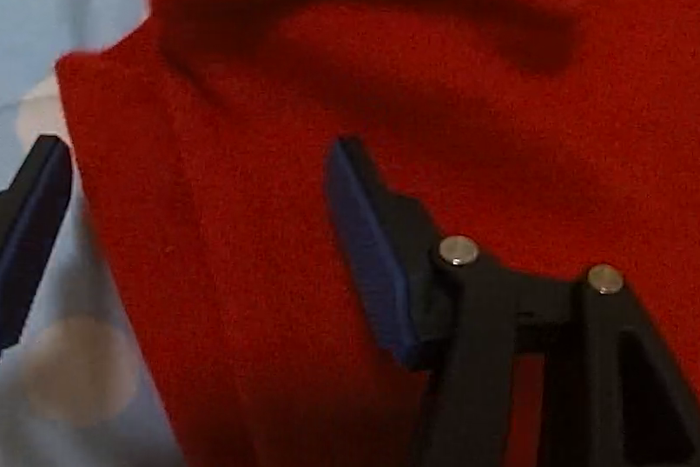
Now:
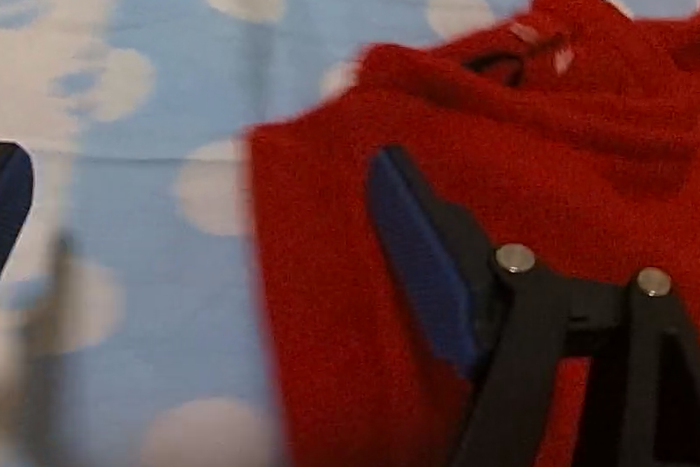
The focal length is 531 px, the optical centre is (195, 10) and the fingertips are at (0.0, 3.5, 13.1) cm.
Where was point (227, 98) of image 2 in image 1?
[52, 38]
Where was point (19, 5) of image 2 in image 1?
out of view
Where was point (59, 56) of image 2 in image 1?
out of view
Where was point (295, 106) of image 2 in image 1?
[118, 31]
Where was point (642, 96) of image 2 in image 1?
out of view
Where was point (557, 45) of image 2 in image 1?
out of view
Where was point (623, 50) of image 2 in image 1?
out of view
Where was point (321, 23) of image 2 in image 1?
out of view
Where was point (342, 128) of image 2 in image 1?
[146, 42]
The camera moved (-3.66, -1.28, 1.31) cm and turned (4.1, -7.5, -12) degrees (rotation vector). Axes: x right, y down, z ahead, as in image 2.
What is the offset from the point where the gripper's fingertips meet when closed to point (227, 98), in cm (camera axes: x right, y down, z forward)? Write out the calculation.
Match in image 1: (52, 38)
Lens distortion: small
Corrected for the turn = (52, 38) rotated by (-4.1, 7.5, 12) degrees = (117, 52)
Disparity in x = 117 - 227 = -110 px
Pixels from centre = 117 - 195 = -78 px
Depth = (focal length × move right - pixels from centre × move ahead) / disparity = (531 × (-3.66) - (-78) × 1.31) / (-110) = (-1943.46 - (-102.18)) / (-110) = -1841.28 / (-110) = 16.7 cm
Right of the camera = (x - centre x) × depth / focal length = (227 - 195) × 16.7 / 531 = 1.0 cm
Down from the camera = (y - centre y) × depth / focal length = (98 - 10) × 16.7 / 531 = 2.8 cm
From the fingertips = (right, down, depth) - fingertips = (1.0, 2.8, 16.7) - (0.0, 3.5, 13.1) = (1.0, -0.7, 3.6) cm
Between the fingers? no
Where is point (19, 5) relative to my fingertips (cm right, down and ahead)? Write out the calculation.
Match in image 1: out of view, so can't triangulate
Estimated depth ≈ 19.2 cm
Right of the camera ≈ -6.6 cm
Down from the camera ≈ -0.2 cm
From the fingertips = (right, down, depth) - fingertips = (-6.6, -0.2, 19.2) - (0.0, 3.5, 13.1) = (-6.6, -3.7, 6.1) cm
Between the fingers? no
